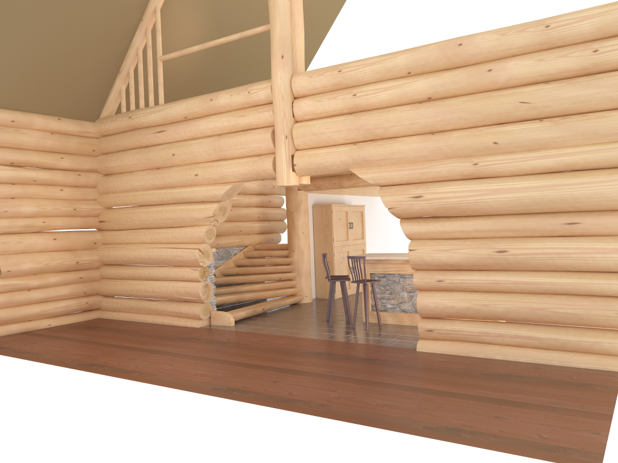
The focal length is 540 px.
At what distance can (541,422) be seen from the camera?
4.95 metres

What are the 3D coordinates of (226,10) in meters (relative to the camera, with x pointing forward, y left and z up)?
(12.57, 1.94, 5.20)

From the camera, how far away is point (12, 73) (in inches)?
396

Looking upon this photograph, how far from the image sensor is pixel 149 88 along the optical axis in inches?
442

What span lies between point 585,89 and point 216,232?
27.4ft

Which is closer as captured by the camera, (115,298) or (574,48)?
(574,48)

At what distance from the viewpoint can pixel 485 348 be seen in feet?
24.1

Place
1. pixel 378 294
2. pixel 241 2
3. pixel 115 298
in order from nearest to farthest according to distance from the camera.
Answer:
pixel 378 294, pixel 115 298, pixel 241 2

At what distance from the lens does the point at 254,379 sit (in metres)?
6.71

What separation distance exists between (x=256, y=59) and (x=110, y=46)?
4311 mm

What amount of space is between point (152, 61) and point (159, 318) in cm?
573

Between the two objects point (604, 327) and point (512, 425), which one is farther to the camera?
point (604, 327)

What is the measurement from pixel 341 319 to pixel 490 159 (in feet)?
15.3

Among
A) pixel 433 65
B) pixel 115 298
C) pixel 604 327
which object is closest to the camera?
pixel 604 327

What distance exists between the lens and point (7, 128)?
10.4 m

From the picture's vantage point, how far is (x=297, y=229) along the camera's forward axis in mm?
13075

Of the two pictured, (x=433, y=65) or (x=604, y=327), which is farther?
(x=433, y=65)

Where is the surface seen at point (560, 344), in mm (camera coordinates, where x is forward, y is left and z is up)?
(6859, -3229, -1450)

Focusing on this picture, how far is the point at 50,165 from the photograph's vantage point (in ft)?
36.4

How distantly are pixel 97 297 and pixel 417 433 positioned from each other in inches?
363

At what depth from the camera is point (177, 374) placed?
23.3 ft

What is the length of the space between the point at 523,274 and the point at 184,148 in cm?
660

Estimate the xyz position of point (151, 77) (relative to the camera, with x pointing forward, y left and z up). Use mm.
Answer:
(11231, 3312, 3236)
